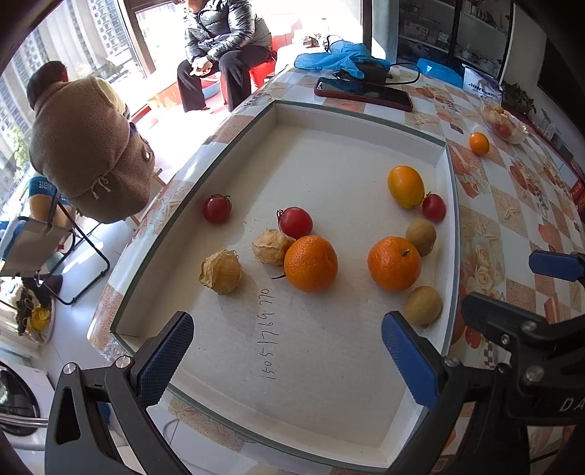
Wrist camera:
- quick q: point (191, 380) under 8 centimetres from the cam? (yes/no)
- No.
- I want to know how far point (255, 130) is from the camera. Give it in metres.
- 0.213 metres.
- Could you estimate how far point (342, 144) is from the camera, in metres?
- 0.224 metres.
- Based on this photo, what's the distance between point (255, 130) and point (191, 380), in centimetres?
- 23.6 centimetres.
